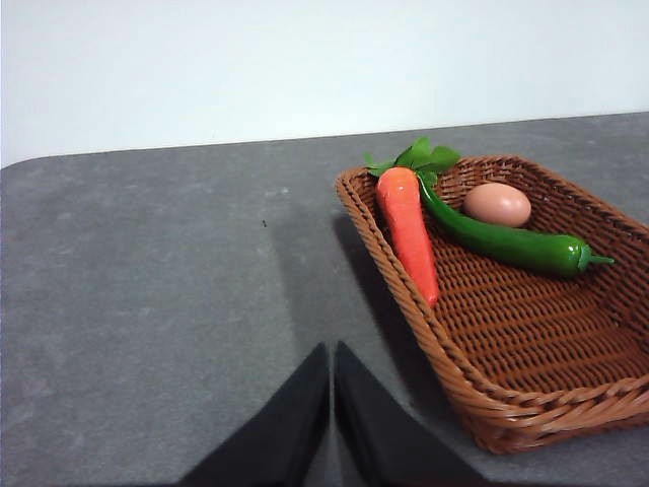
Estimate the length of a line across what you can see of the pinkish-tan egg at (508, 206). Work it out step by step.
True size ≈ 5.8 cm
Opposite edges: (466, 196), (531, 212)
Size in pixels = √((531 - 466)² + (212 - 196)²) = 67 px
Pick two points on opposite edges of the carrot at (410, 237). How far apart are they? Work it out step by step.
True size ≈ 2.9 cm
Opposite edges: (393, 241), (428, 234)
Size in pixels = √((428 - 393)² + (241 - 234)²) = 36 px
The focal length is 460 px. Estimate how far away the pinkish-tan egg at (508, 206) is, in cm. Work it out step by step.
Depth = focal length × true size / size in pixels = 460 × 5.8 / 67 = 39.8 cm
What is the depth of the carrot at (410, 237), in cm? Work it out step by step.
Depth = focal length × true size / size in pixels = 460 × 2.9 / 36 = 37.1 cm
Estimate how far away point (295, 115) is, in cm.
72.3
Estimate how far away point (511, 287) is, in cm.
35.4
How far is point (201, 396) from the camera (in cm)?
28.2
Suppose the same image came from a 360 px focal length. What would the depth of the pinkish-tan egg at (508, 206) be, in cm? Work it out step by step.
Depth = focal length × true size / size in pixels = 360 × 5.8 / 67 = 31.2 cm
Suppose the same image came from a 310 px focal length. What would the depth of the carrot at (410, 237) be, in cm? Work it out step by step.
Depth = focal length × true size / size in pixels = 310 × 2.9 / 36 = 25.0 cm
